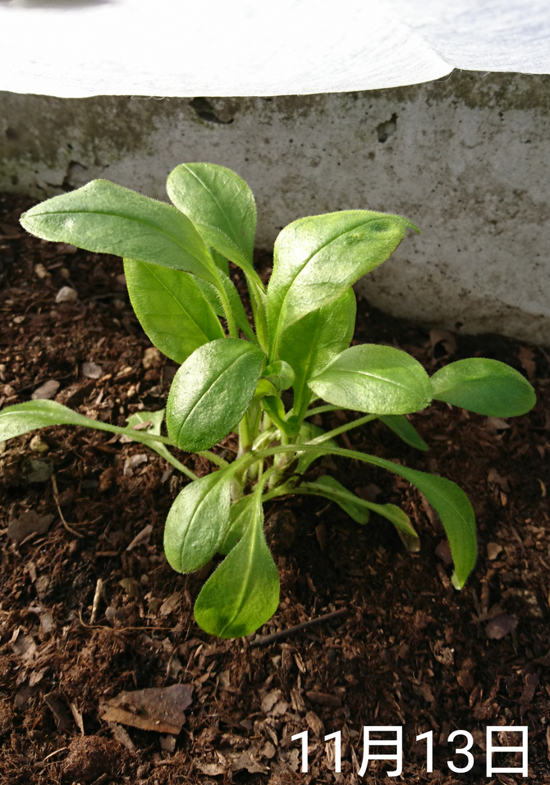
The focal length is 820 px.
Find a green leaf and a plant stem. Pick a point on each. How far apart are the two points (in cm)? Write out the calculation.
Green leaf: pixel (432, 491), depth: about 24.7 cm
Plant stem: pixel (342, 429), depth: about 27.1 cm
Offset in the image plane: about 3.1 cm
Depth offset = 27.1 - 24.7 = 2.4 cm
Total distance = sqrt(offset in the image plane^2 + depth offset^2) = sqrt(3.1^2 + 2.4^2) = 3.9 cm
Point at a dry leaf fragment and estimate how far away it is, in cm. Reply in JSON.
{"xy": [150, 708], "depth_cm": 24.2}
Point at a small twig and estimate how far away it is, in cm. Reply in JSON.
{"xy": [296, 628], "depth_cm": 25.7}
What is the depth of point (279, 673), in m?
0.250
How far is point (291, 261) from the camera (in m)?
0.227
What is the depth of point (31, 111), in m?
0.340
